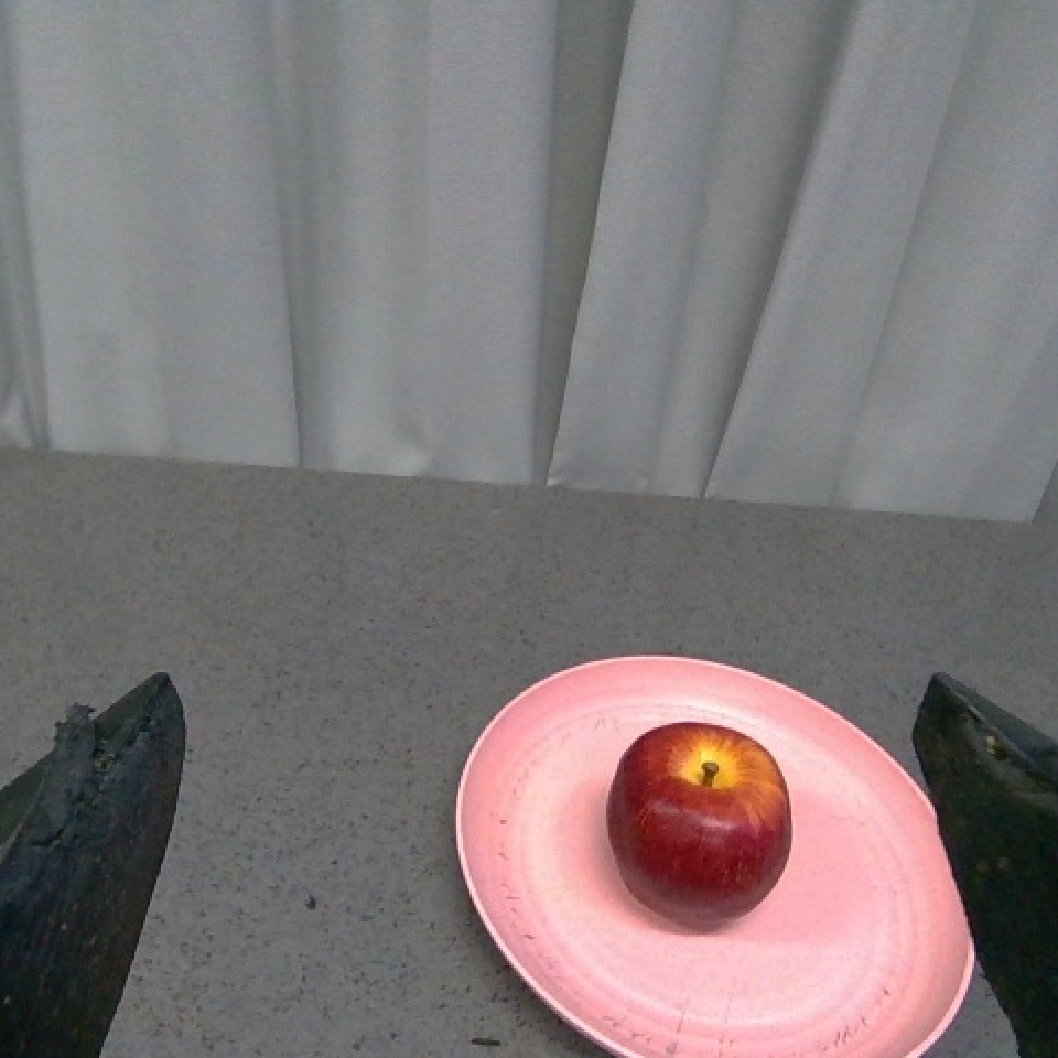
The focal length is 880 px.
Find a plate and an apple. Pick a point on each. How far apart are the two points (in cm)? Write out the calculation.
Plate: pixel (849, 964), depth ≈ 37.0 cm
Apple: pixel (697, 794), depth ≈ 35.6 cm
Offset across the image ≈ 10.3 cm
Depth offset = 37.0 - 35.6 = 1.4 cm
Distance = √(offset across the image² + depth offset²) = √(10.3² + 1.4²) = 10.4 cm
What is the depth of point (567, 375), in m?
0.657
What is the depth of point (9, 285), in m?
0.665
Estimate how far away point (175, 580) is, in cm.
58.3
